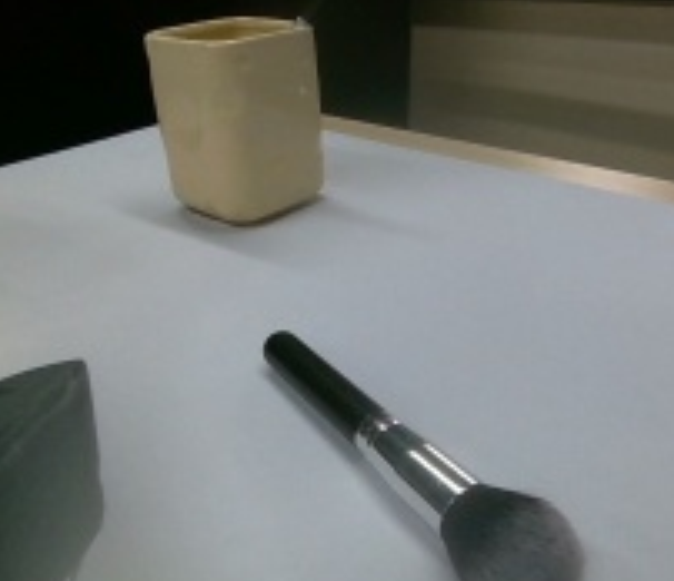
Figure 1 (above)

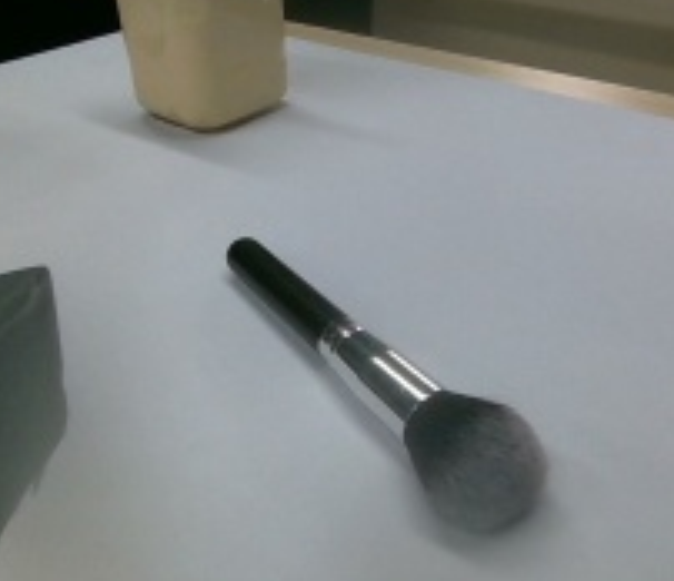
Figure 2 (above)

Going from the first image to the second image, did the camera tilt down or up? down
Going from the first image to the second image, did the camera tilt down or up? down
